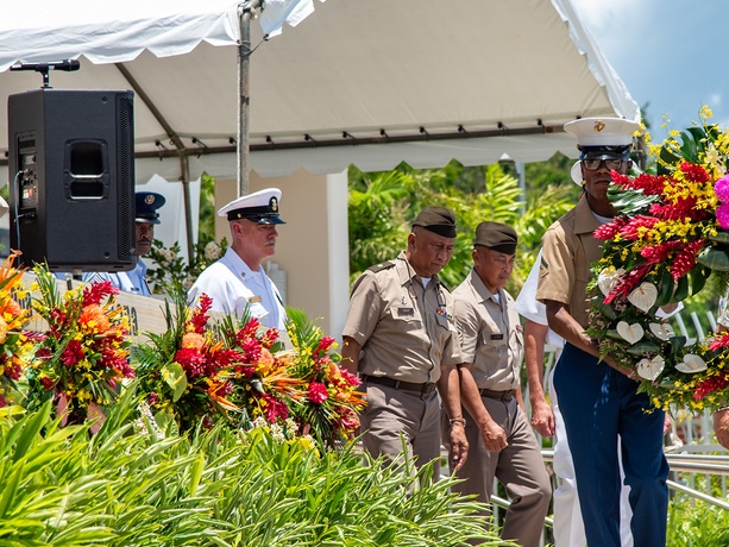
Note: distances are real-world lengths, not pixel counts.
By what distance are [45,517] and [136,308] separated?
6900 mm

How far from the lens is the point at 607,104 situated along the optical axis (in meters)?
22.5

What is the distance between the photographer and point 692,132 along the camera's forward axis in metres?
11.2

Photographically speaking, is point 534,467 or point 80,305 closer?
point 80,305

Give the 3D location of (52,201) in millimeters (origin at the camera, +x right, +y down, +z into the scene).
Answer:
(-1350, -312, 12503)

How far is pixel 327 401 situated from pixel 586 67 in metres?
9.25

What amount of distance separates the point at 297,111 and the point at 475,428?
8732mm

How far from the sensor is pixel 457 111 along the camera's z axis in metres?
23.5

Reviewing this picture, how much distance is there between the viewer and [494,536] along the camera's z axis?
12.9 meters

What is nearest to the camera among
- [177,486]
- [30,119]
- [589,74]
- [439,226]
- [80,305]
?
[177,486]

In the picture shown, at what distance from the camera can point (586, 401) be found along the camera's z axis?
1147cm

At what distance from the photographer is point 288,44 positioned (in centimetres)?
2308

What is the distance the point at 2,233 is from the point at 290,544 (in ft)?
67.0

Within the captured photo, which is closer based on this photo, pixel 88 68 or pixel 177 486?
pixel 177 486

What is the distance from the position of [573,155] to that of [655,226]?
432 inches

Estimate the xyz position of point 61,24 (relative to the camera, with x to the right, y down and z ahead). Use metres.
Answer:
(-1.74, -1.43, 16.51)

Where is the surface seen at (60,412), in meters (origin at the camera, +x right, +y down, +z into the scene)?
(-1.06, 0.48, 10.01)

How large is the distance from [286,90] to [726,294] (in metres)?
12.4

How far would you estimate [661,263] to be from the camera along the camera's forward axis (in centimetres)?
1099

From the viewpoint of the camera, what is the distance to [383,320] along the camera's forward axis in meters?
15.0

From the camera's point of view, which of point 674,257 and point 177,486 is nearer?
point 177,486

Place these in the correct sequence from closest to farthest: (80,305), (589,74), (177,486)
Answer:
(177,486) → (80,305) → (589,74)

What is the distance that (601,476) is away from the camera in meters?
11.4
